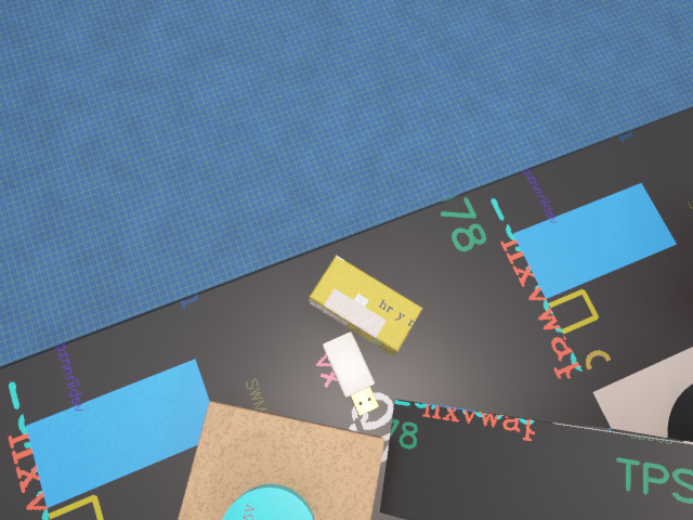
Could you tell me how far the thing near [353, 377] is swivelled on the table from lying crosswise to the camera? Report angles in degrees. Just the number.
66
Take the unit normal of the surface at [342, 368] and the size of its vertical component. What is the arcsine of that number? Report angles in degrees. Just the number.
90
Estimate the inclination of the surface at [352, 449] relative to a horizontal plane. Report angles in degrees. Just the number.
0
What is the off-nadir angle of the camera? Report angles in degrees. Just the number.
15
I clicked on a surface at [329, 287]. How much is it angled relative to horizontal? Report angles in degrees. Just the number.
0
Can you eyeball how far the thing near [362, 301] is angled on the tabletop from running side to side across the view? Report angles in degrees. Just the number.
32
